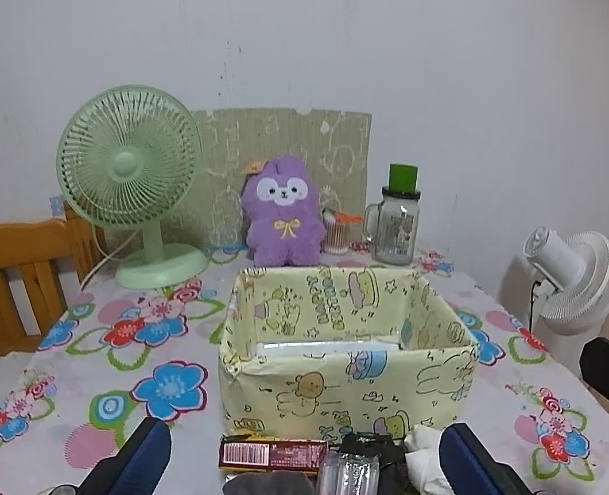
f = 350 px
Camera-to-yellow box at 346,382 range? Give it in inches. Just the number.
8.9
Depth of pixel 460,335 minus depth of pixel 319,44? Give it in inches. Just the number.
-14.4
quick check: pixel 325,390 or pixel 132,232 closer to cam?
pixel 325,390
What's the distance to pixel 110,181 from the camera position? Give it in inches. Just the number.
17.0
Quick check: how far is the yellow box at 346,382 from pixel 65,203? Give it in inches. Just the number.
26.3
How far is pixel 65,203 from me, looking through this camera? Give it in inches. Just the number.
23.7
